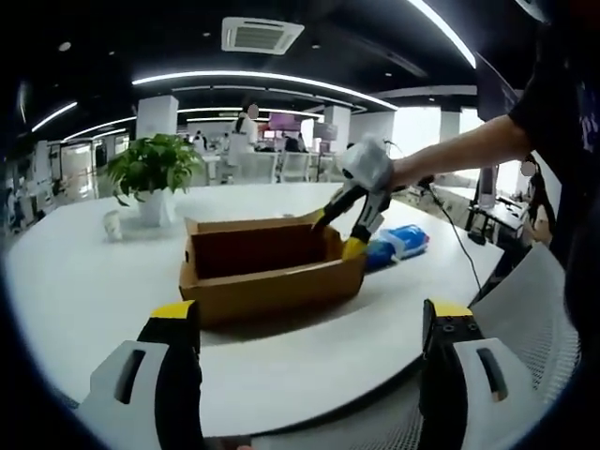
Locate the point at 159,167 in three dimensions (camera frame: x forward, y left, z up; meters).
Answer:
(0.455, 0.443, 0.148)

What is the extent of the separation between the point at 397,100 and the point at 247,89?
14.892 feet

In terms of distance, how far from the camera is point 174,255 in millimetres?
401

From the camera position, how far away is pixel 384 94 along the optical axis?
4.577m

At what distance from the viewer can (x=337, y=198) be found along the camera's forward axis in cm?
35.0

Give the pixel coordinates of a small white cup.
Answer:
[113,225]

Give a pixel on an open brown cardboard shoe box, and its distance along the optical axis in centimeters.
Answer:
(272, 267), 41.1 centimeters

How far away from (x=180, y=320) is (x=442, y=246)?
2.308ft

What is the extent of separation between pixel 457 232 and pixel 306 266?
27.20 inches

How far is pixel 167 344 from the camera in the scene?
0.055 meters

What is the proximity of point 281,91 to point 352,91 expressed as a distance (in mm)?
2104

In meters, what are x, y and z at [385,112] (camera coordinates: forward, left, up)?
(5.520, -2.516, 3.404)

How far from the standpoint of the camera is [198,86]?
394.7 cm

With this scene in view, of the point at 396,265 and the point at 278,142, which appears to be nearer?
the point at 396,265

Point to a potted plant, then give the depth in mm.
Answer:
(150, 173), 440 mm

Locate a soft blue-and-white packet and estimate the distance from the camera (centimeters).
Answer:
(398,243), 47.8 centimeters

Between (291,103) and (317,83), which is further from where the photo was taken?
(291,103)

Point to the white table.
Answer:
(84, 281)

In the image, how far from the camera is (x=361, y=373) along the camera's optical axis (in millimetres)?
194

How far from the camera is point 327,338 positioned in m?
0.253

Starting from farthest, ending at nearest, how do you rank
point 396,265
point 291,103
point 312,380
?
point 291,103 → point 396,265 → point 312,380

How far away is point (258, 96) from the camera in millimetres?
5407
